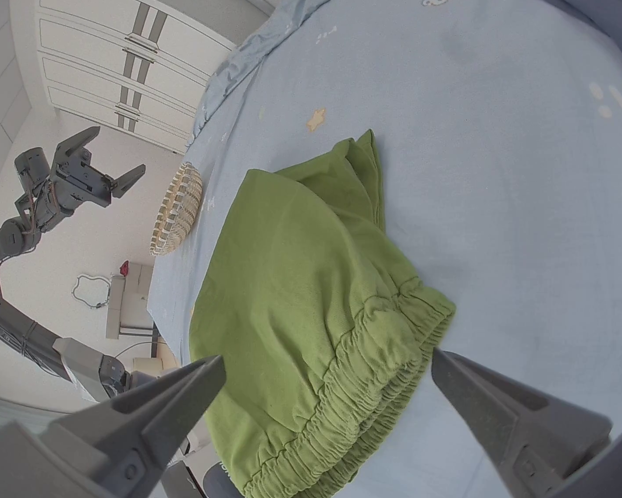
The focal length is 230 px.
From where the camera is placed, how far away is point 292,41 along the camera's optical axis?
1.481ft

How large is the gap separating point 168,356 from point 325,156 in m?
3.46

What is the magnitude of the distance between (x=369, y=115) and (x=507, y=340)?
219 millimetres

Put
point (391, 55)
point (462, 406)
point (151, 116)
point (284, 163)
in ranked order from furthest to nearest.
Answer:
1. point (151, 116)
2. point (284, 163)
3. point (391, 55)
4. point (462, 406)

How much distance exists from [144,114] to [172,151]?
0.64m

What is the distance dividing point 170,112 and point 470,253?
2235mm

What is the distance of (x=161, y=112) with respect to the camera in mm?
1557

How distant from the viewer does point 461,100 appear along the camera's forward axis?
13.4 centimetres

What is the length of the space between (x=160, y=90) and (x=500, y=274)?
2.10 meters

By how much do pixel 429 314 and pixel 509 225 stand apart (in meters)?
0.07

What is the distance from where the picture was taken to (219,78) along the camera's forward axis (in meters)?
0.77

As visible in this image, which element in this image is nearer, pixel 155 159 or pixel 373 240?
pixel 373 240

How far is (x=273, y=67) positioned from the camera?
48.0 centimetres

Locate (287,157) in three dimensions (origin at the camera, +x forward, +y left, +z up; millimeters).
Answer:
(297, 33, 125)

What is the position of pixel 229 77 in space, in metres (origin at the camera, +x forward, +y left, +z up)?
(0.728, 0.324, 0.664)

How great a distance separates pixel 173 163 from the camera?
2.32 meters

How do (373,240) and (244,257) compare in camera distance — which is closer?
(373,240)

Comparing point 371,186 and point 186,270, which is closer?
point 371,186

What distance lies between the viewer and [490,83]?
0.384ft

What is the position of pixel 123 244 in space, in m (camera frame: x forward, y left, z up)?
(2.462, 2.433, 0.050)

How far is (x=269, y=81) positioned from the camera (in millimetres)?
460

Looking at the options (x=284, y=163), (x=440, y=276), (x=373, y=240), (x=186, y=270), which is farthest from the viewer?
(x=186, y=270)

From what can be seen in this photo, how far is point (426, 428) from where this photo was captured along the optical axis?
10.7 cm
